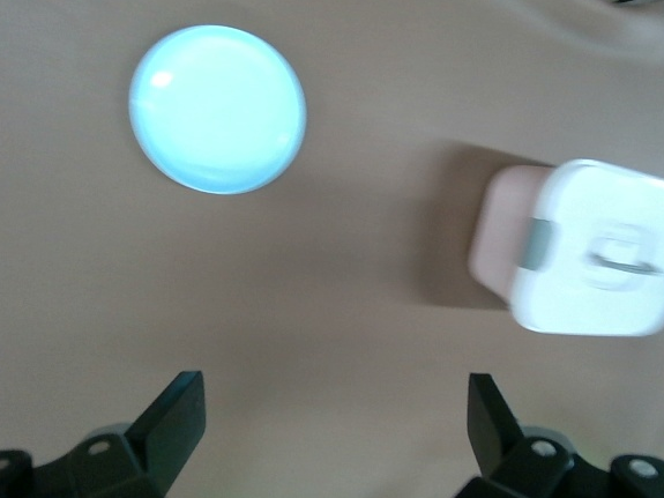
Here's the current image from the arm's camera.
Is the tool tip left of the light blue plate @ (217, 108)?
No

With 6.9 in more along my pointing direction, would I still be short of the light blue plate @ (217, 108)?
Yes

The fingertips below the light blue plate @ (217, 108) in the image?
Yes

